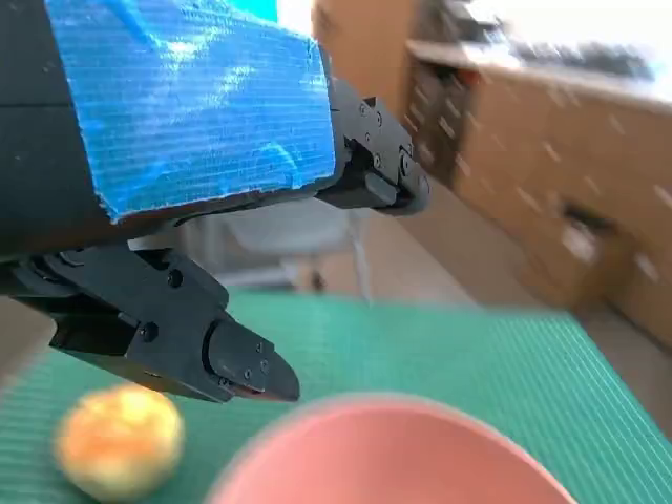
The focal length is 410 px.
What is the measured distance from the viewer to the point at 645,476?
334 mm

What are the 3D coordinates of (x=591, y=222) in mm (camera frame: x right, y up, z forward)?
(1088, 138, 1730)

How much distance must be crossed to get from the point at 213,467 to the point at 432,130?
10.458 feet

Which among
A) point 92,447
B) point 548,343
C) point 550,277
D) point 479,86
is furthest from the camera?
point 479,86

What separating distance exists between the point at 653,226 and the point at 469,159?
124.5 centimetres

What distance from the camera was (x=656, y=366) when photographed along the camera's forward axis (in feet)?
4.864

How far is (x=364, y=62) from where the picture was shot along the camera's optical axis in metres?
3.530

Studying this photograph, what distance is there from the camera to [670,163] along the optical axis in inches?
59.00

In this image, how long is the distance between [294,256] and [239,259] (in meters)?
0.144

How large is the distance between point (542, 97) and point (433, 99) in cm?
120.3

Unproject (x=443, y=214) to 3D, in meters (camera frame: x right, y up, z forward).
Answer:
(0.705, 0.259, 2.668)

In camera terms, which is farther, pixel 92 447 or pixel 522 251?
pixel 522 251

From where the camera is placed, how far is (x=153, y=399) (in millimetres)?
304

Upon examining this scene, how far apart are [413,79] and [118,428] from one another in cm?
368.6

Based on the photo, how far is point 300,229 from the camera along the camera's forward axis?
1.062 metres

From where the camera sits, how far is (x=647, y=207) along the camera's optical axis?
1581 mm

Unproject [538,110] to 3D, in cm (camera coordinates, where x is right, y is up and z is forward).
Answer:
(103.3, 73.1, 207.5)

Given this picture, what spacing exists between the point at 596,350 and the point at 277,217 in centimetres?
73.3

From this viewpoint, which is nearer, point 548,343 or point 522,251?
point 548,343

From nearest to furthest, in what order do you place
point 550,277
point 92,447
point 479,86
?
point 92,447, point 550,277, point 479,86

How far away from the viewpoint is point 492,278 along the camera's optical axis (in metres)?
2.014

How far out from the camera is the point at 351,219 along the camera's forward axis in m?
1.122
